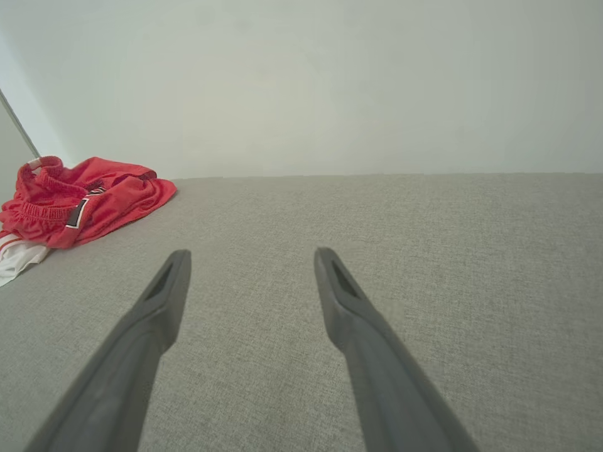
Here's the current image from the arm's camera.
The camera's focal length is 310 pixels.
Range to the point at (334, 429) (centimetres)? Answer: Estimated at 15.4 centimetres.
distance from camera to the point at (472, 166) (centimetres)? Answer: It's roughly 53.1 centimetres from the lens.
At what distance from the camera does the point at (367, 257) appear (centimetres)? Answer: Somewhere near 25.5 centimetres.
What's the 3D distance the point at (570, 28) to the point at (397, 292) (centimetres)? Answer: They're about 43.3 centimetres apart.
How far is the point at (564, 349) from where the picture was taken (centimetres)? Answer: That's 16.7 centimetres.
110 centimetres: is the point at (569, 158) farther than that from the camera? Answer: No.
